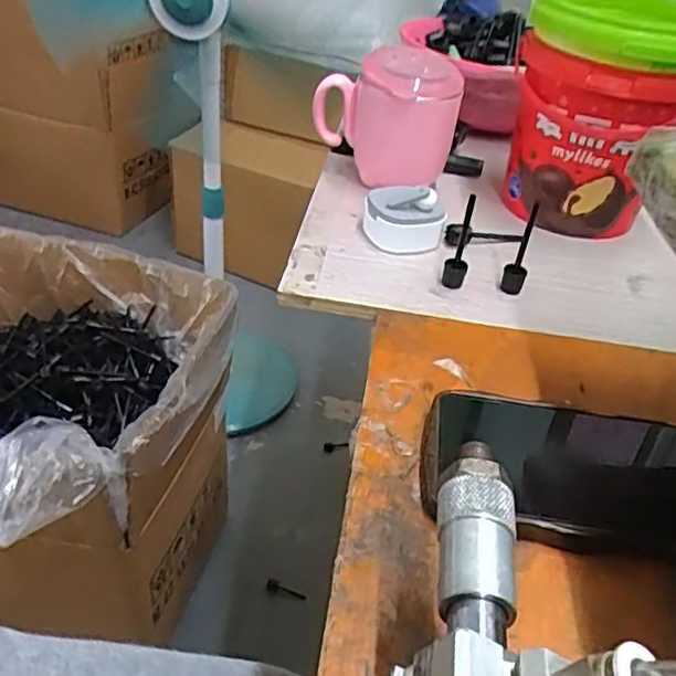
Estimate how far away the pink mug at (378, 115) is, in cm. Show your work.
Endpoints: (312, 114), (459, 114)
Real span: about 11.8 cm
Apparent span = 459 - 312 = 147 px
Focal length: about 680 px
Depth = focal length * real span / apparent span = 680 * 11.8 / 147 = 54.6 cm
